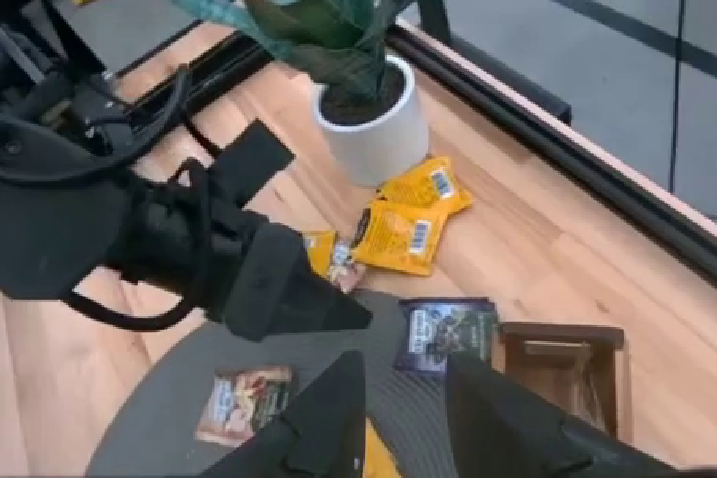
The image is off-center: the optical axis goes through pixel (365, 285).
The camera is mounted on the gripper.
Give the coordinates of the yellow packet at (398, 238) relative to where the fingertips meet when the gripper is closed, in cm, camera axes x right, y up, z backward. 2.2, 5.9, -32.6
